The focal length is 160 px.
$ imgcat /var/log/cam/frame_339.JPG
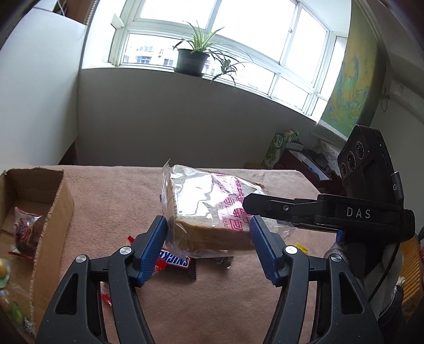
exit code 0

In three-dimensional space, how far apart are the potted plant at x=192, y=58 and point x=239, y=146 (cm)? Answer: around 56.3cm
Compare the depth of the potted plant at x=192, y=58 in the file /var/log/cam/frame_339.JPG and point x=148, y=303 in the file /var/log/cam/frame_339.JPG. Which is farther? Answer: the potted plant at x=192, y=58 in the file /var/log/cam/frame_339.JPG
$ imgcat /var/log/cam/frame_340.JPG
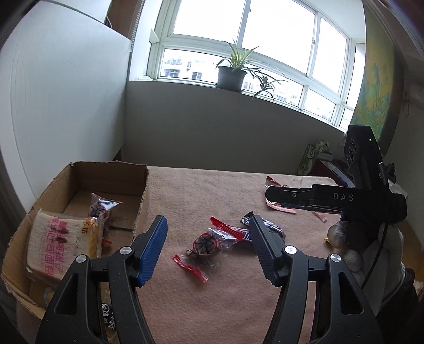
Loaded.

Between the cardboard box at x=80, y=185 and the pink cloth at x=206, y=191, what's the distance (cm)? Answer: around 26.7cm
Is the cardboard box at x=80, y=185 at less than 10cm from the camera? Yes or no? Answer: no
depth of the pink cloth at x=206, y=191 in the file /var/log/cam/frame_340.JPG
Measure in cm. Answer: around 33.7cm
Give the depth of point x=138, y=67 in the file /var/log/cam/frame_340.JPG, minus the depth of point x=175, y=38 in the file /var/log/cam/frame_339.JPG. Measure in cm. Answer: -31.0cm
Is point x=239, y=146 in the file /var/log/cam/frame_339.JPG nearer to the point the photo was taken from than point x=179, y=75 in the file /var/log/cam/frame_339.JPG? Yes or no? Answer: no
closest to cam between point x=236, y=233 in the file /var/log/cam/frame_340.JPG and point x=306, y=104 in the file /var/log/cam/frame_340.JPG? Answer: point x=236, y=233 in the file /var/log/cam/frame_340.JPG
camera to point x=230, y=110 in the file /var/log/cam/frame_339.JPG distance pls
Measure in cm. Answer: around 77.7cm
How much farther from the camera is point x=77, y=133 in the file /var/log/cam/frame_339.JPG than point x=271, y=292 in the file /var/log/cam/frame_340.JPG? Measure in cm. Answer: 39.4cm
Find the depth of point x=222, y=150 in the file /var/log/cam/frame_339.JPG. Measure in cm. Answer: around 91.5cm
